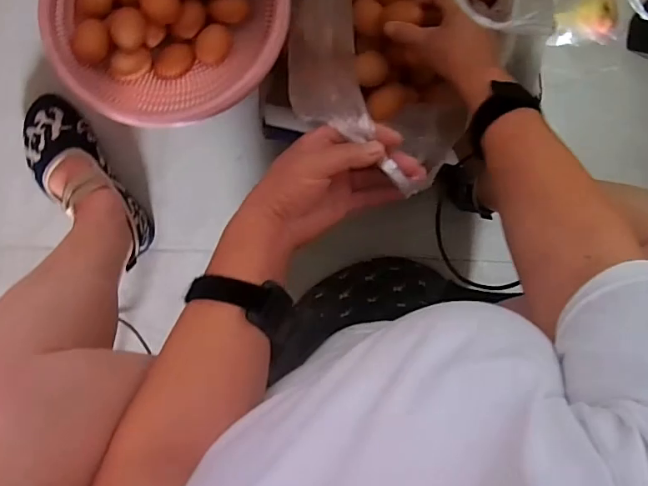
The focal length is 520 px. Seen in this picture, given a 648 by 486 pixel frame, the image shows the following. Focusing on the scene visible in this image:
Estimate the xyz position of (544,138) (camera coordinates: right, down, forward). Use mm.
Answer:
(169, -83, 365)

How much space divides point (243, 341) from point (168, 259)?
1.291 feet

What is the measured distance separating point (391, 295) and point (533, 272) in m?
0.336

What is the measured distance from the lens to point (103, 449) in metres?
0.278

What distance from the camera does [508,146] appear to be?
37.6 centimetres

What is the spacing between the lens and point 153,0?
1.634ft

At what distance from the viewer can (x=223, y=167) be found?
67.0 cm

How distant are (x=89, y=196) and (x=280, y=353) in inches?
12.68

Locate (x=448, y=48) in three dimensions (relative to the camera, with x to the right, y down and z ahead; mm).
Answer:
(113, -179, 437)

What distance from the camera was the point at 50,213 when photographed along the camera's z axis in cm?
60.4

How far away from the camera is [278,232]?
402mm

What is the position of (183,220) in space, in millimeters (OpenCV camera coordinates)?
(-193, -32, 690)

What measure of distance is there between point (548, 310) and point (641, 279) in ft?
0.264

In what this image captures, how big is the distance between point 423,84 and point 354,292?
0.292m

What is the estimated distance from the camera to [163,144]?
0.639 m

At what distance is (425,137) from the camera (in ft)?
1.574

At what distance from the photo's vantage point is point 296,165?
1.314 feet
